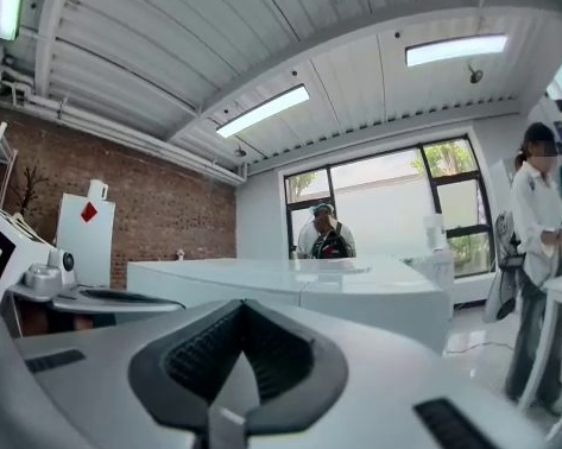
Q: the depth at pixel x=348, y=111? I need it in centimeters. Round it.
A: Pixel x=348, y=111 lies at roughly 229 centimeters from the camera.
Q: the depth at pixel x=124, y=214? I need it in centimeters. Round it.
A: Pixel x=124, y=214 lies at roughly 180 centimeters from the camera.
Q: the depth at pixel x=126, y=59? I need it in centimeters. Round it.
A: Pixel x=126, y=59 lies at roughly 92 centimeters from the camera.
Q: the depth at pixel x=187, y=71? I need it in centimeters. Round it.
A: Pixel x=187, y=71 lies at roughly 133 centimeters from the camera.
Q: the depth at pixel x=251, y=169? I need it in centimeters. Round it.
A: Pixel x=251, y=169 lies at roughly 364 centimeters from the camera.
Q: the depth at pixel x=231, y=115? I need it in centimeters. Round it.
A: Pixel x=231, y=115 lies at roughly 216 centimeters from the camera.
